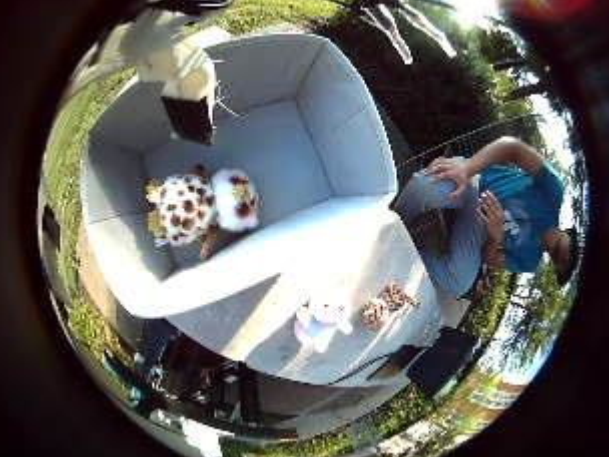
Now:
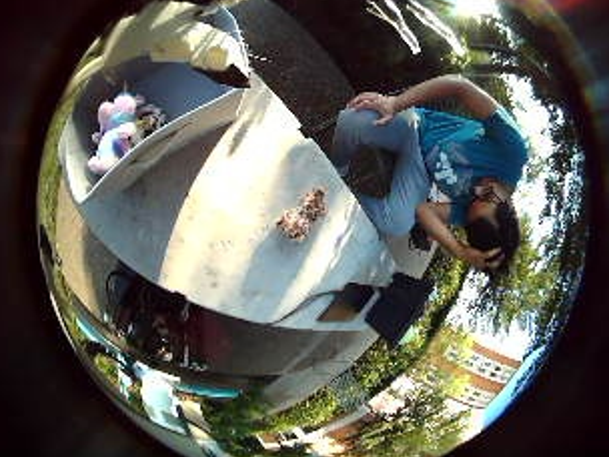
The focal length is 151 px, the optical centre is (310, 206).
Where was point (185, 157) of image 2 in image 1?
hidden
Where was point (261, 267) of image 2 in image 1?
[335, 343]
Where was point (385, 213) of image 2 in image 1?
[449, 274]
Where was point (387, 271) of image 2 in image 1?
[437, 327]
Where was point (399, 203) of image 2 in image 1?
[464, 265]
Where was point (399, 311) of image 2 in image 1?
[445, 365]
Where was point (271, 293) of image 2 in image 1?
[336, 362]
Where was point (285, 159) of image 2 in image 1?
[376, 239]
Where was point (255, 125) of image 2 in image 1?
hidden
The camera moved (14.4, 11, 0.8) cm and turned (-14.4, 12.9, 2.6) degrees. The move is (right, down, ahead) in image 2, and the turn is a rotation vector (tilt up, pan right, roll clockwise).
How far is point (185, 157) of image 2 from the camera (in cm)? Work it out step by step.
Match in image 1: hidden, so can't triangulate
Depth by eye ≈ 25.6 cm
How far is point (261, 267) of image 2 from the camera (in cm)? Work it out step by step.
Match in image 1: (335, 343)
Lens distortion: too large to triangulate
Depth by eye ≈ 41.2 cm
